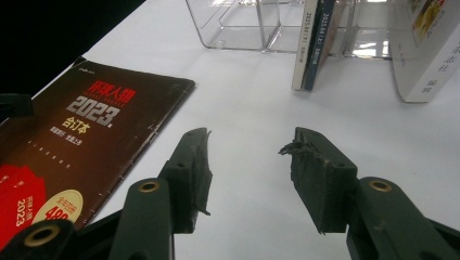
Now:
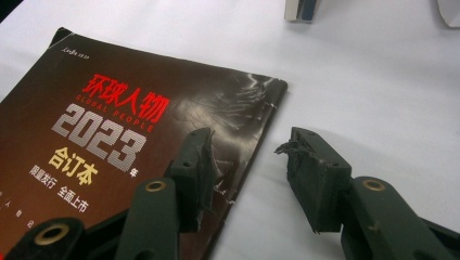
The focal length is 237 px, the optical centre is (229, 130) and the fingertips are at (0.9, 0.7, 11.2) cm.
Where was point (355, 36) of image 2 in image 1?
[343, 103]
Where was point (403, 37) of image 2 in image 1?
[376, 106]
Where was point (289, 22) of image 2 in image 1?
[295, 90]
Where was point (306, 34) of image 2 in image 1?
[307, 99]
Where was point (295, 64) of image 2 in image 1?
[300, 121]
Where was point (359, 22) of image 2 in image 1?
[346, 93]
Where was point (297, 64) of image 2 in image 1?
[301, 121]
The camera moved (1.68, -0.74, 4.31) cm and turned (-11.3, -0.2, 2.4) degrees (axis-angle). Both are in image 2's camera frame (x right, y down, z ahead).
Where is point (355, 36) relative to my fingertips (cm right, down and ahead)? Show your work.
Match in image 1: (343, 103)
Lens distortion: small
With the camera's turn undone = (343, 103) rotated by (11.3, 0.2, -2.4) degrees = (347, 49)
Parallax in y = 49 - 36 = 13 px
Pixels from centre = 49 - 130 = -81 px
Depth = (focal length × move down - pixels from centre × move ahead) / parallax = (237 × (-0.74) - (-81) × 4.31) / 13 = (-175.38 - (-349.11)) / 13 = 173.73 / 13 = 13.4 cm
Right of the camera = (x - centre x) × depth / focal length = (355 - 229) × 13.4 / 237 = 7.1 cm
Down from the camera = (y - centre y) × depth / focal length = (36 - 130) × 13.4 / 237 = -5.3 cm
From the fingertips = (right, down, depth) - fingertips = (7.1, -5.3, 13.4) - (0.9, 0.7, 11.2) = (6.2, -6.0, 2.2) cm
Between the fingers? no
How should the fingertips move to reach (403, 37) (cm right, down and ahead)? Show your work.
Match in image 1: (376, 106)
Lens distortion: small
With the camera's turn undone = (376, 106) rotated by (11.3, 0.2, -2.4) degrees = (381, 50)
Parallax in x = 381 - 403 = -22 px
Pixels from centre = 381 - 229 = 152 px
Depth = (focal length × move right - pixels from centre × move ahead) / parallax = (237 × 1.68 - 152 × 4.31) / (-22) = (398.16 - 655.12) / (-22) = -256.96 / (-22) = 11.7 cm
Right of the camera ≈ 8.7 cm
Down from the camera ≈ -4.7 cm
From the fingertips = (right, down, depth) - fingertips = (8.7, -4.7, 11.7) - (0.9, 0.7, 11.2) = (7.8, -5.4, 0.5) cm
Between the fingers? no
